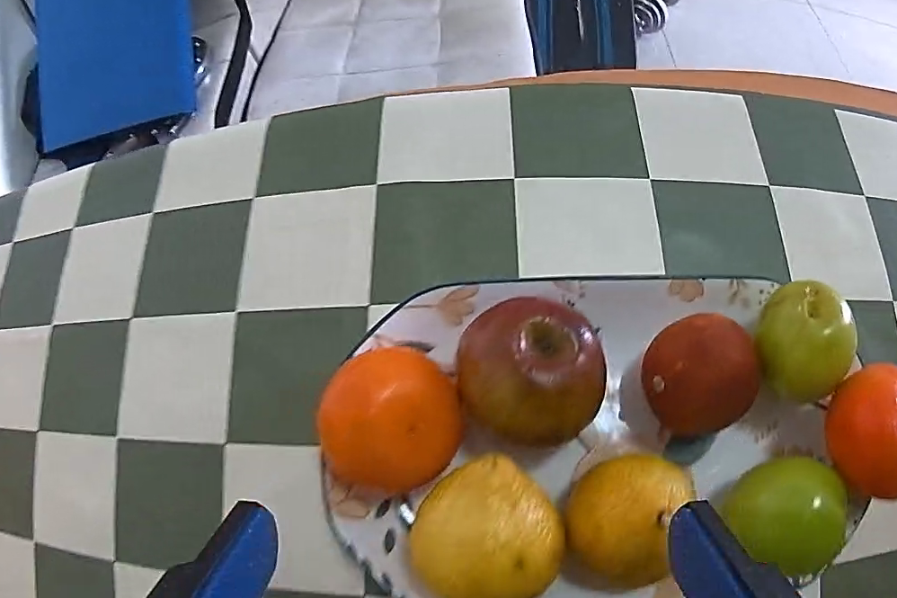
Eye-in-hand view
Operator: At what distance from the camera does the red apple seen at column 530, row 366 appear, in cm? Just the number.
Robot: 21.1
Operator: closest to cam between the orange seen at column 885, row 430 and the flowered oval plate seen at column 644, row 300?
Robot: orange
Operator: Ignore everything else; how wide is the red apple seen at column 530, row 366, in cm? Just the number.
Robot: 6.0
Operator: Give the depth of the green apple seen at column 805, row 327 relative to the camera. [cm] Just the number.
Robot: 20.8
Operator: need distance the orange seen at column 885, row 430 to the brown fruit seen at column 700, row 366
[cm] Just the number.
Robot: 9.0
